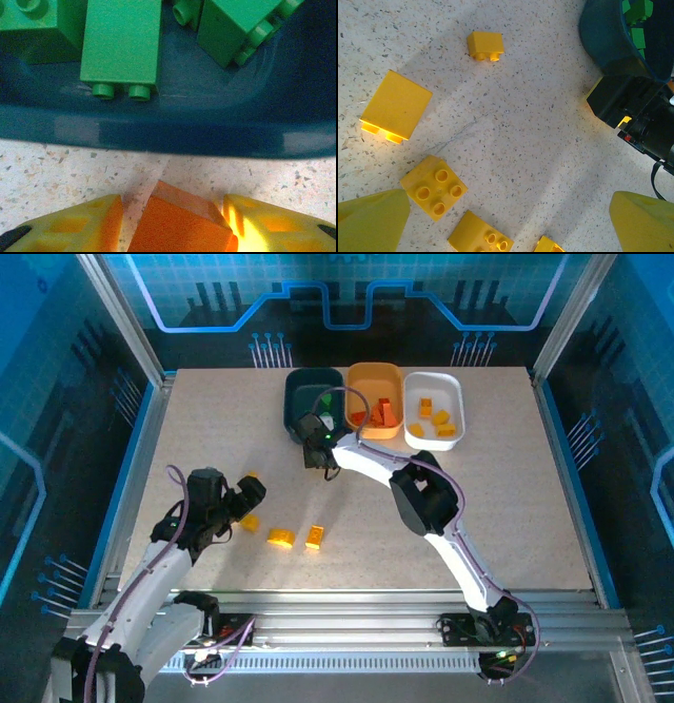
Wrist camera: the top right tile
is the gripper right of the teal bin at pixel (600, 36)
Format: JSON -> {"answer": false}
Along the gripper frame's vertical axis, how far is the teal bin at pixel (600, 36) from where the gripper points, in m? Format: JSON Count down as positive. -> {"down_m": -0.056}
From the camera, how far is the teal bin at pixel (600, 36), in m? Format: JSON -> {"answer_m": 0.260}
